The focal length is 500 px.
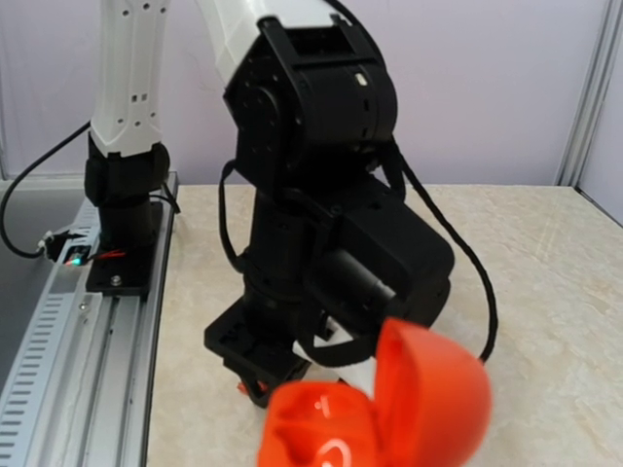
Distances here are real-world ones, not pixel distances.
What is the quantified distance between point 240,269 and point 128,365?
0.176 meters

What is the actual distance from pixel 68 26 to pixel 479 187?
699mm

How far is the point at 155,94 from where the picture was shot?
0.462m

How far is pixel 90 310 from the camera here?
0.481 metres

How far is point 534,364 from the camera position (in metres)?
0.462

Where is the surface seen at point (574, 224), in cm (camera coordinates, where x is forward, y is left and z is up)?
(73.5, -42.8, 1.5)

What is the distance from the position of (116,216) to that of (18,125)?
319 mm

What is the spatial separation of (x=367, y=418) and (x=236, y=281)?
1.552 ft

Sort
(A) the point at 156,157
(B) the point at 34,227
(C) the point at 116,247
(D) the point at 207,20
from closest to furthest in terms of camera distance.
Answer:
(D) the point at 207,20 < (A) the point at 156,157 < (C) the point at 116,247 < (B) the point at 34,227

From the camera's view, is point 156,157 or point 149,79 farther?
point 156,157

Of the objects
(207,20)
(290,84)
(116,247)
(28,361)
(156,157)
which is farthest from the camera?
(116,247)

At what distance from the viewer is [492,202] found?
2.540 feet

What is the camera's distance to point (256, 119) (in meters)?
0.238

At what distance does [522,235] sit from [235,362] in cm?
52.1

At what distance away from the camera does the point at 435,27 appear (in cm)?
73.0

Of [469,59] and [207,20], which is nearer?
[207,20]

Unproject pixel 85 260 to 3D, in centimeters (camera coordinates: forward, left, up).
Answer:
(55.2, 25.9, -3.1)

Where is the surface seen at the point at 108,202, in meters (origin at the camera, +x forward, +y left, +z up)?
(0.528, 0.219, 0.034)

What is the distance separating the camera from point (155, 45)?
0.421 meters

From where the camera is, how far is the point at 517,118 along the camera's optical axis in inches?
33.11

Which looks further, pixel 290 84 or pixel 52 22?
pixel 52 22

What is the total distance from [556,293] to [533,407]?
0.203 meters

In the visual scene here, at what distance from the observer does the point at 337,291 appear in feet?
0.799
